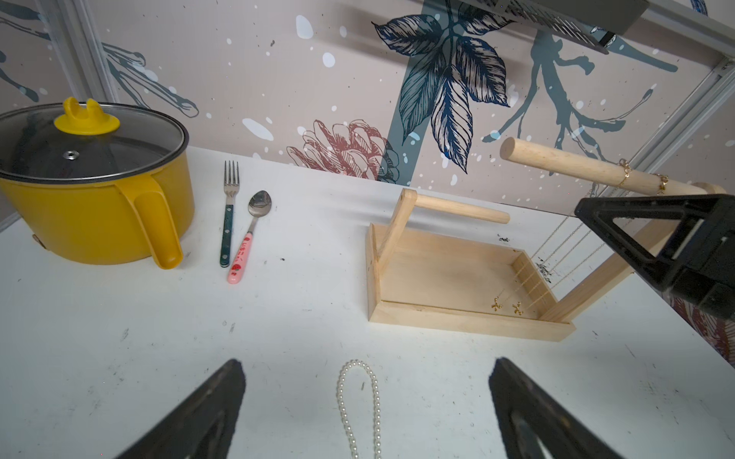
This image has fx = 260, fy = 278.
**Depth estimate for the jewelry display stand @ (438, 269), please. In cm, please. Roughly is fine. Answer in JSON.**
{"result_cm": 44}

**How far laterally do the gripper fingers have to travel to be aligned with the jewelry display stand @ (438, 269) in cm? Roughly is fine. Answer in JSON. Use signs: + is left.**
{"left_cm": -12}

